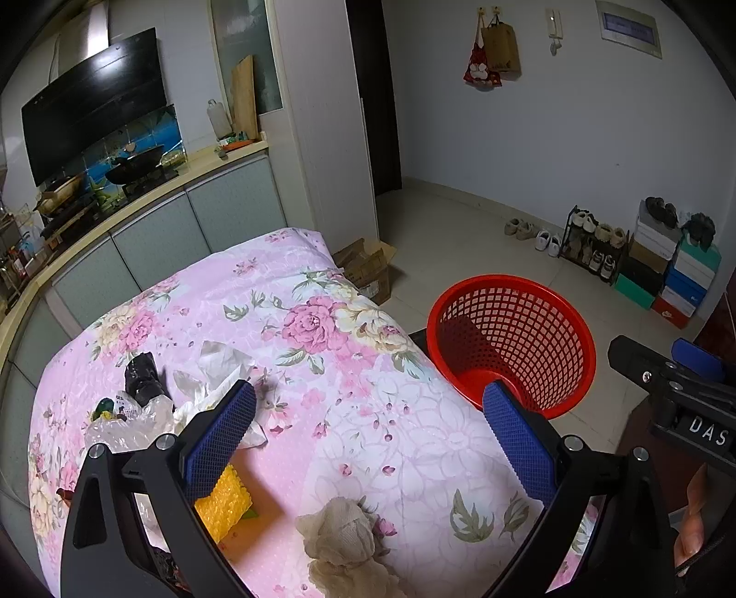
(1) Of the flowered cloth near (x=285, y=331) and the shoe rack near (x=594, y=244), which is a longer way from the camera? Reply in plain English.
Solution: The shoe rack, by depth.
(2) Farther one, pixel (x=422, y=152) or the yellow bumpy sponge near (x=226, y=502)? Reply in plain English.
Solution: Pixel (x=422, y=152), by depth.
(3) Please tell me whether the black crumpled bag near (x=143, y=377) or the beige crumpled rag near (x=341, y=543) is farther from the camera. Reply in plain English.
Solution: Probably the black crumpled bag.
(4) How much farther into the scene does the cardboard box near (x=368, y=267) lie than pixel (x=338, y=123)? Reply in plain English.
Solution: I'd say 26.5 cm.
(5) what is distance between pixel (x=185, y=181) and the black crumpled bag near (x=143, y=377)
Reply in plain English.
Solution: They're about 96.5 cm apart.
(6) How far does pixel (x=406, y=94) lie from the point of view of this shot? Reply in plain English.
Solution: Somewhere near 179.4 cm.
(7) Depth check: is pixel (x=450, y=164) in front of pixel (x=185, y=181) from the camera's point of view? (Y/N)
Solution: N
